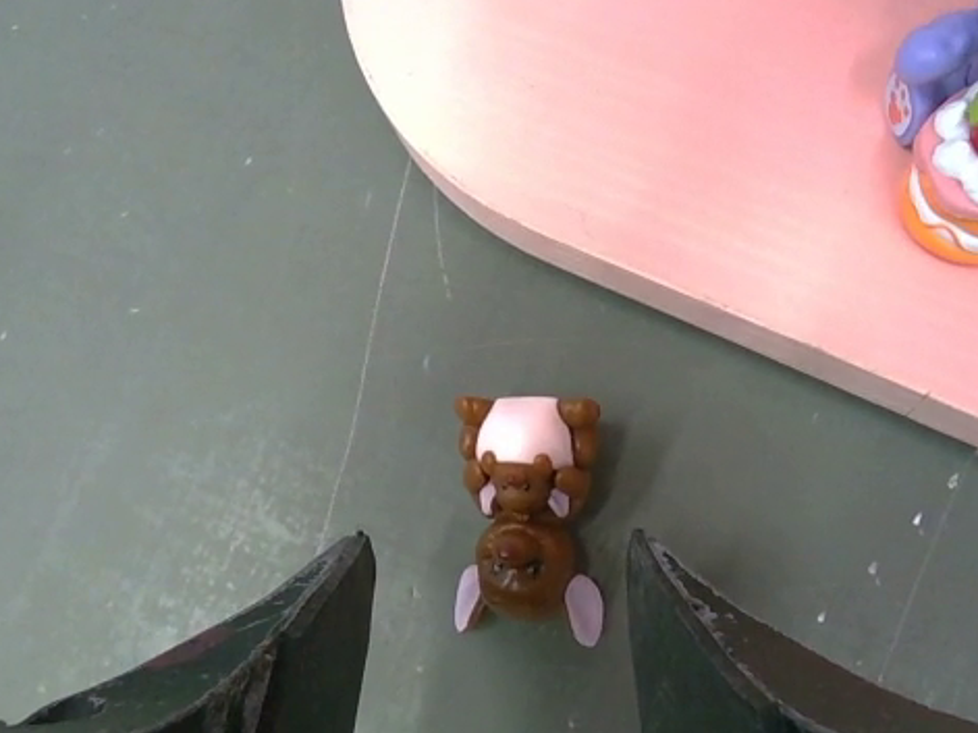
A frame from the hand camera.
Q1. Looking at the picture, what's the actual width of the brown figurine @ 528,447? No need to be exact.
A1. 1 inch.

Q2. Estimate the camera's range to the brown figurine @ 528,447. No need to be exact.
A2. 6 inches.

